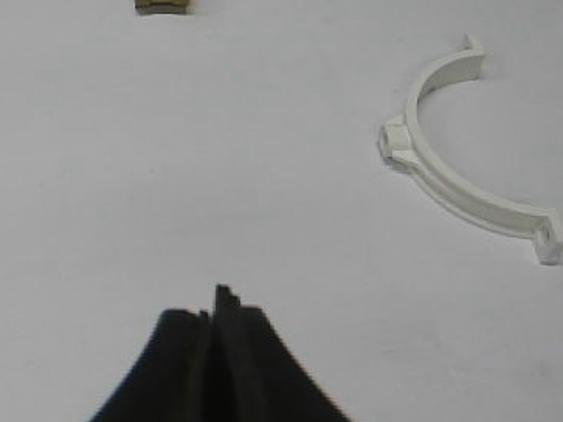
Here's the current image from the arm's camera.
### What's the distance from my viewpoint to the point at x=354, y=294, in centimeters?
37.2cm.

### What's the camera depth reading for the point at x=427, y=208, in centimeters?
40.9cm.

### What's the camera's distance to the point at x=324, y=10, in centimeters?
49.4cm.

